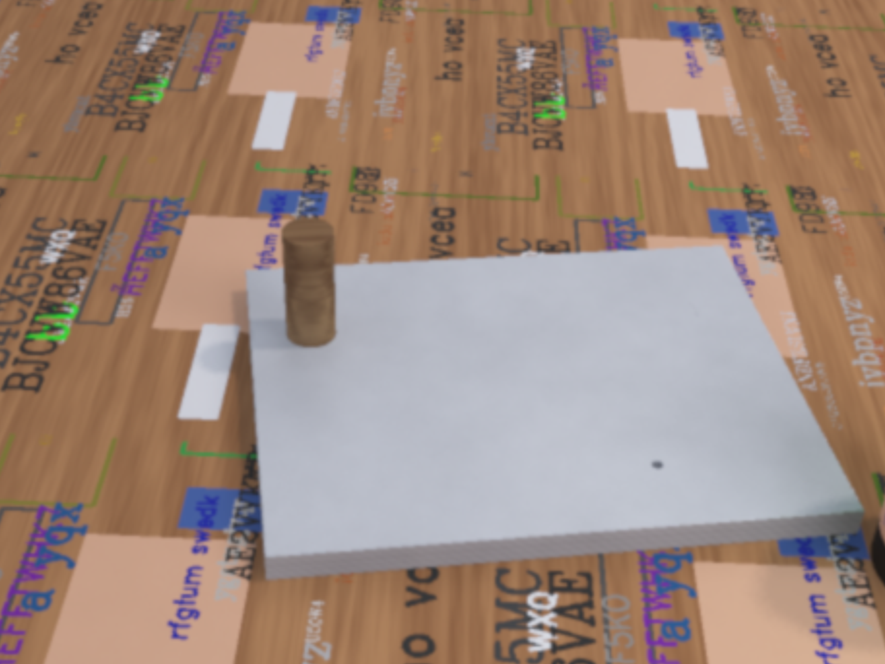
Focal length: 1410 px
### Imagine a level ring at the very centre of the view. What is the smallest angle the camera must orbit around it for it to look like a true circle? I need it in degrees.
54

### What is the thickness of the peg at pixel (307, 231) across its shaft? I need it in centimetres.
2.1

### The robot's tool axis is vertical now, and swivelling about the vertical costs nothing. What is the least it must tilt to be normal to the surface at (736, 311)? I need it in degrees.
0

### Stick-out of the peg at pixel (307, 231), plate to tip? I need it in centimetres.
4.9

